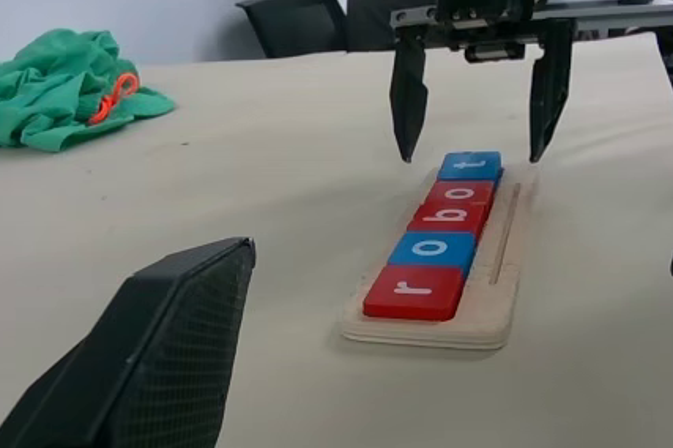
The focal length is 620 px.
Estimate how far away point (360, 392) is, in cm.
19.6
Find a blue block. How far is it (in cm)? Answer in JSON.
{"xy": [421, 248], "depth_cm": 25.3}
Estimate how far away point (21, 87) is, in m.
0.53
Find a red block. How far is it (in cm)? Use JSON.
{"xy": [407, 292], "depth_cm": 22.1}
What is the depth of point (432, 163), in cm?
36.9
